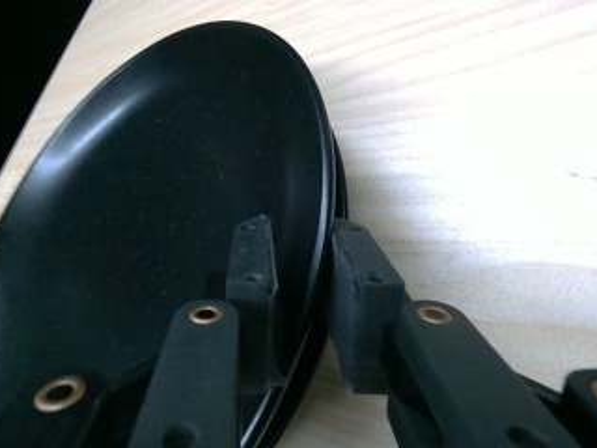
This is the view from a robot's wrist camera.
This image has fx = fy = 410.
Query: Depth of the surface at (402, 55) from the viewer?
Result: 17.9 cm.
Query: camera to the surface at (165, 243) distance pls
Result: 17.6 cm.
Query: closest to cam between the surface at (553, 55) and the plate at pixel (146, 215)?
Result: The surface at (553, 55).
Query: How far into the scene is the surface at (47, 316), counting from the camera?
Result: 18.5 cm.
Query: how far away is the plate at pixel (146, 215) from the surface at (424, 116)
Result: 13.0 cm.
Query: Report the depth value at the surface at (243, 127).
Result: 16.8 cm.
Query: What's the z-distance of the surface at (424, 116) from the camera?
Result: 16.1 cm.
